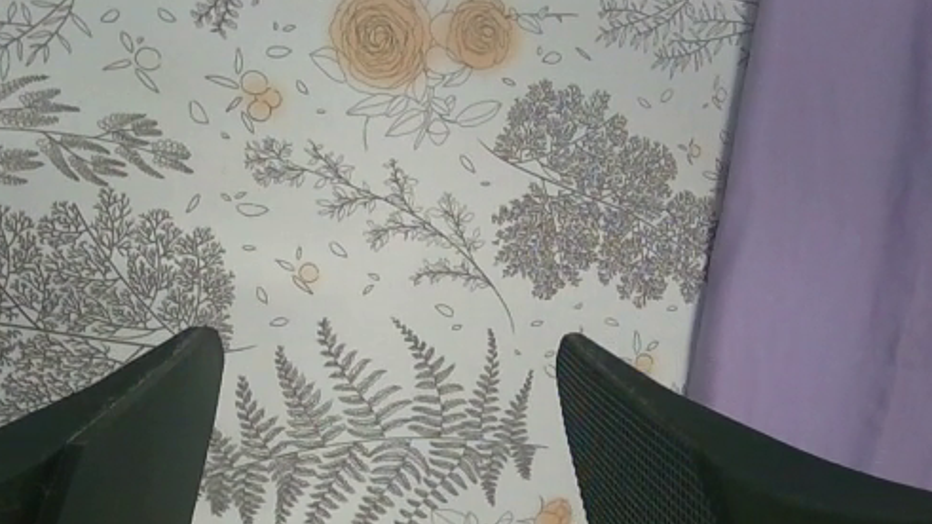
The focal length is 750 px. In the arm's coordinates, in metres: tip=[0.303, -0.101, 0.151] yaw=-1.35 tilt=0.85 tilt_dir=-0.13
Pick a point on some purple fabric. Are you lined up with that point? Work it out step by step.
Purple fabric: pixel (853, 340)
Spot straight below the gripper: (254, 273)
Error right in the picture: about 0.301 m
Error up in the picture: about -0.044 m
Picture right, in the arm's axes = (cos(yaw), sin(yaw)) = (cos(-1.35), sin(-1.35)) = (0.219, -0.976)
Picture up, in the arm's axes = (-sin(yaw), cos(yaw)) = (0.976, 0.219)
Move = error right * picture right + error up * picture up = 0.301 * (0.219, -0.976) + (-0.044) * (0.976, 0.219) = (0.023, -0.303) m
Target = tip + move = (0.303, -0.101) + (0.023, -0.303) = (0.326, -0.404) m
Distance to move = sqrt(0.023^2 + (-0.303)^2) = 0.304 m
Lined up (within 0.02 m)? 0.304 >= 0.02, so no
